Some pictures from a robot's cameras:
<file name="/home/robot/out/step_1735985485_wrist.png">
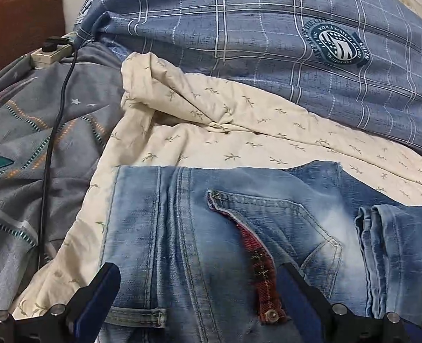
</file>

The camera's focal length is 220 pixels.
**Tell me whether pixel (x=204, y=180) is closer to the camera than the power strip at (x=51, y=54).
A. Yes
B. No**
A. Yes

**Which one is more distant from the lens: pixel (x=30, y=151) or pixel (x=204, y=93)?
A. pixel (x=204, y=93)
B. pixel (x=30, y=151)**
A. pixel (x=204, y=93)

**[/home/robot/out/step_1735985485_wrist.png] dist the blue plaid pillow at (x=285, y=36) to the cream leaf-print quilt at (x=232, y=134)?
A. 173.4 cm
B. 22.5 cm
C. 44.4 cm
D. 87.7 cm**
B. 22.5 cm

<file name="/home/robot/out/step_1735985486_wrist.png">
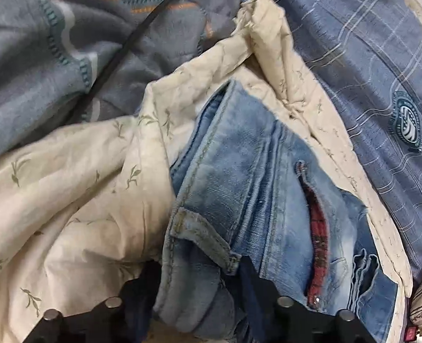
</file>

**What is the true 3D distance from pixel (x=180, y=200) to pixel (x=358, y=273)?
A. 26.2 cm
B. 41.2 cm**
A. 26.2 cm

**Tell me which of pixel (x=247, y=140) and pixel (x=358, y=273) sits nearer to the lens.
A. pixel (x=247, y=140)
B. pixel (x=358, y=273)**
A. pixel (x=247, y=140)

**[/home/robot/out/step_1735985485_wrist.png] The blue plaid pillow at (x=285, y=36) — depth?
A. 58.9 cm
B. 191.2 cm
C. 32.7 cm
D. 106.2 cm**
C. 32.7 cm

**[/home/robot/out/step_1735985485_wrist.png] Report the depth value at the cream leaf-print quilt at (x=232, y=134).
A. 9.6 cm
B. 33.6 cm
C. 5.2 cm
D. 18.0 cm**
B. 33.6 cm

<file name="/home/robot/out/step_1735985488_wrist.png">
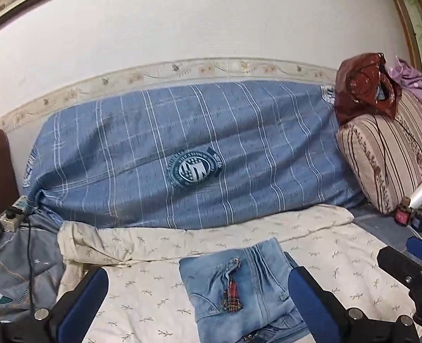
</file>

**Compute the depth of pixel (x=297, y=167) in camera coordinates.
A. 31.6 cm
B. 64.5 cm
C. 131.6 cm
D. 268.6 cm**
B. 64.5 cm

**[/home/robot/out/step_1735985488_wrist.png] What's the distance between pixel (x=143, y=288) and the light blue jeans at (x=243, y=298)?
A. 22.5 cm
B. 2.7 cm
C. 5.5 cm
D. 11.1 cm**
A. 22.5 cm

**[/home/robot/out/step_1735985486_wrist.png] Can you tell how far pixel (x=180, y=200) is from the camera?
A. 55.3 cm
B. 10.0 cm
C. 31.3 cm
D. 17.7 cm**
B. 10.0 cm

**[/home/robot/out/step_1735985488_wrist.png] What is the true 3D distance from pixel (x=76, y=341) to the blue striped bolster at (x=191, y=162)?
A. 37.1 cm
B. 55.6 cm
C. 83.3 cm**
B. 55.6 cm

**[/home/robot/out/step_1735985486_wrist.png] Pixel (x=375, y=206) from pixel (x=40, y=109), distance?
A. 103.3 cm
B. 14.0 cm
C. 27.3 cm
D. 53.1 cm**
D. 53.1 cm

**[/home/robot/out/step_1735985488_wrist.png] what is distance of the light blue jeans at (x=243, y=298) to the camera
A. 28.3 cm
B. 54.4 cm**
A. 28.3 cm

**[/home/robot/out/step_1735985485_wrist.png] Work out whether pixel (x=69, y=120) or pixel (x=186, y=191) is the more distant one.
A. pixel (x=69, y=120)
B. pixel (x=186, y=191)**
A. pixel (x=69, y=120)

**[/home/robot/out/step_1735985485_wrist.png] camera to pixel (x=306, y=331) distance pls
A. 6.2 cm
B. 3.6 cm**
A. 6.2 cm

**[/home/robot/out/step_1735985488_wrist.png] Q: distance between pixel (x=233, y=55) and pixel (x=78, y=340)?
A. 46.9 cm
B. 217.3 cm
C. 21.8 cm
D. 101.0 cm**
D. 101.0 cm

